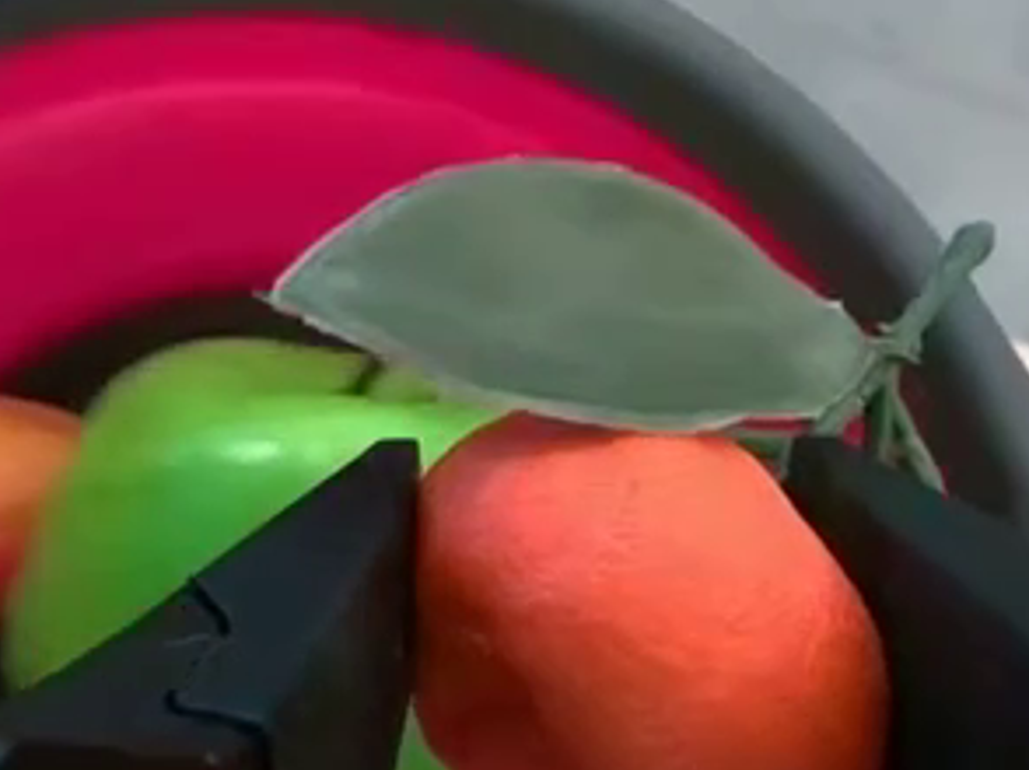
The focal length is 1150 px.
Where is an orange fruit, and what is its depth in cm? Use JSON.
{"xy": [649, 694], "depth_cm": 8.1}
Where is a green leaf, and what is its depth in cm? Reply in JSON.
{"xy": [540, 278], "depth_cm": 10.3}
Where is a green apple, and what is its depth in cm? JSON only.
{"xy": [229, 418], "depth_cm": 13.2}
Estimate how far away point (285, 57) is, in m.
0.16
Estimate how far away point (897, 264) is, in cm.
15.7
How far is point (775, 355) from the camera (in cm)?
10.2
